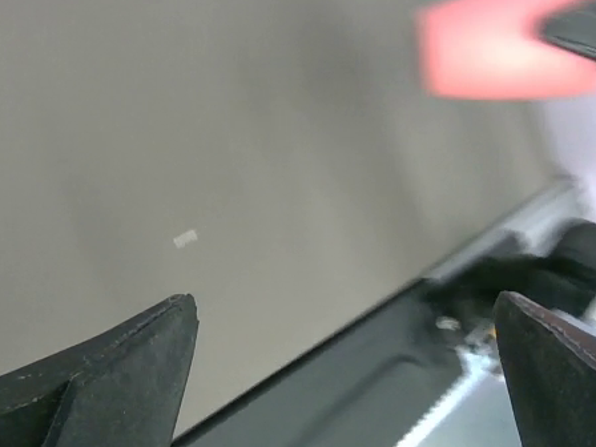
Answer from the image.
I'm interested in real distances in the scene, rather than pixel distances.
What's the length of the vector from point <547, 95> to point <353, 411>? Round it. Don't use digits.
Twenty-nine centimetres
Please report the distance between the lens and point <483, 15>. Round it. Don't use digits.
Thirty centimetres
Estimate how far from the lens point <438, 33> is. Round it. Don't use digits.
Thirty-one centimetres
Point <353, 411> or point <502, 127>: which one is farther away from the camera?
Point <502, 127>
